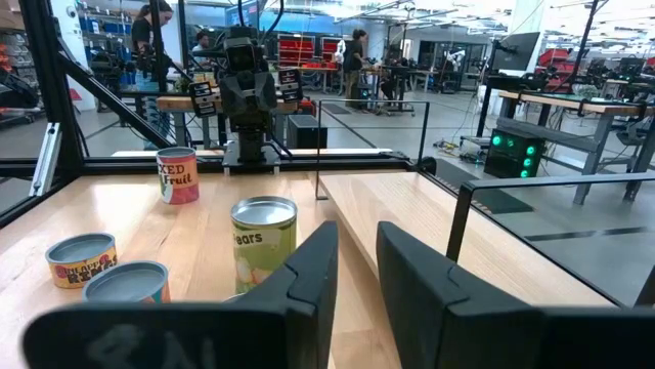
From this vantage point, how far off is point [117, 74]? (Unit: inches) 70.9 inches.
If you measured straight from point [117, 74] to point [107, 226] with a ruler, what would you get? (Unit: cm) 168.8 centimeters.
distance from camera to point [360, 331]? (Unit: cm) 31.5 centimeters.
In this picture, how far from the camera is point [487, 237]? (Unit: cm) 40.9 centimeters.
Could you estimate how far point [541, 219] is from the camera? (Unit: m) 2.514 meters.
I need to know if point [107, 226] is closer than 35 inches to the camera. Yes.
